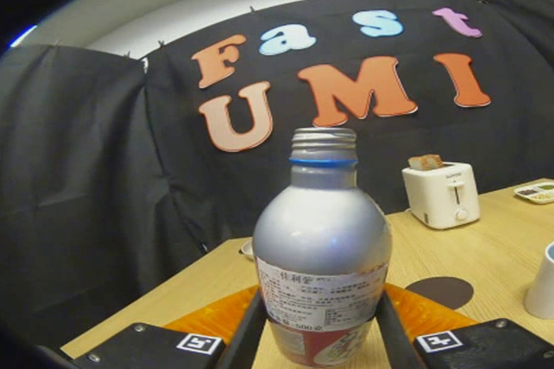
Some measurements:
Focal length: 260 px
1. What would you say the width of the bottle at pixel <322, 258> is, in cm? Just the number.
6.0
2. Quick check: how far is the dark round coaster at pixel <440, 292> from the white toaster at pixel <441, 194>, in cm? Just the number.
28.1
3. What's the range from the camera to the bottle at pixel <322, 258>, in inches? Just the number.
3.7
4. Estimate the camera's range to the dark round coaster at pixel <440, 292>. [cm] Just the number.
31.4
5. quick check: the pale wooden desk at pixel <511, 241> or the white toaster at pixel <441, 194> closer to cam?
pale wooden desk
